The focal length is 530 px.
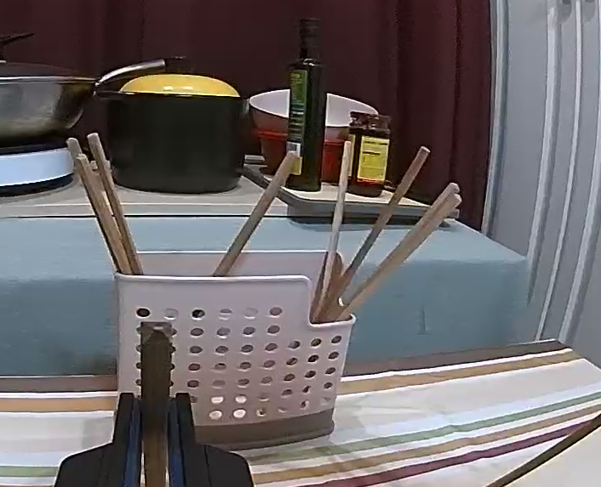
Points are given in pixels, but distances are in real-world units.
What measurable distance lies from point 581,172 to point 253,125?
27.71 inches

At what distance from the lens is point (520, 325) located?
804mm

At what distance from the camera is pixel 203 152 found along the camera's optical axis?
0.743 m

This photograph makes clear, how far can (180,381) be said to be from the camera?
366 millimetres

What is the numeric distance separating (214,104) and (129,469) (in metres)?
0.689

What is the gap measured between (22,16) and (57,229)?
2.046 feet

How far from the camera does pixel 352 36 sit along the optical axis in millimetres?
1150

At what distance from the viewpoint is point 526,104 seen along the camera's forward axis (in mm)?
1154

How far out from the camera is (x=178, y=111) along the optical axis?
2.315 ft

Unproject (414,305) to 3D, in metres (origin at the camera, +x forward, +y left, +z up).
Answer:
(0.725, -0.162, -0.083)

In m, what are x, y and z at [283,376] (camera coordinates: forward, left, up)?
(0.397, 0.011, -0.102)

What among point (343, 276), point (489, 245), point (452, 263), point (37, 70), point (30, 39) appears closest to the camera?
point (343, 276)

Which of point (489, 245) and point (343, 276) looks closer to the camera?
point (343, 276)

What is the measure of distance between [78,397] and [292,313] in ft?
0.711

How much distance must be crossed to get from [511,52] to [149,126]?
3.088 ft

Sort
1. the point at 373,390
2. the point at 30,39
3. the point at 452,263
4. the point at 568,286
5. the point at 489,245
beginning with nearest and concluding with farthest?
the point at 373,390 < the point at 452,263 < the point at 489,245 < the point at 30,39 < the point at 568,286

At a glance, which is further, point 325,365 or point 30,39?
point 30,39

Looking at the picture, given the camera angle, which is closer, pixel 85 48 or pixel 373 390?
pixel 373 390

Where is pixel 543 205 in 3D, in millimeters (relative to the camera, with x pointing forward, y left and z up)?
(1122, -570, 94)

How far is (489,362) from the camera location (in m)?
0.612

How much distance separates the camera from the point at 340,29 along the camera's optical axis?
1.140 metres

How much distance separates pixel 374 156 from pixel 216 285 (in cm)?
51.6

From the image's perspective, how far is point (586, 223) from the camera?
0.998m
